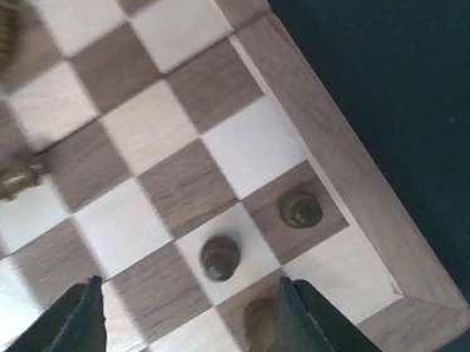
| the board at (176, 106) separation from fingertips | 4 inches. |
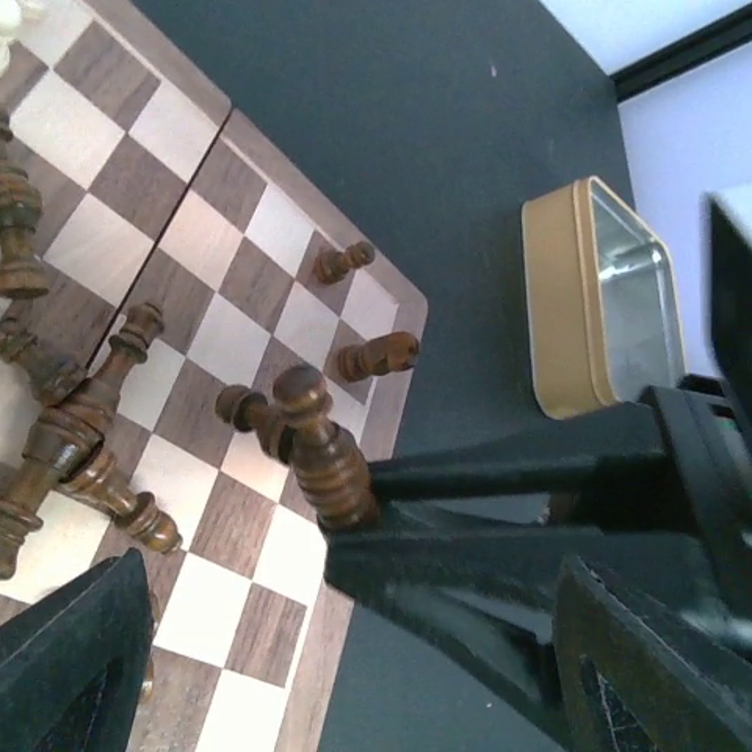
| the board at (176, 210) separation from fingertips | 7 inches. |
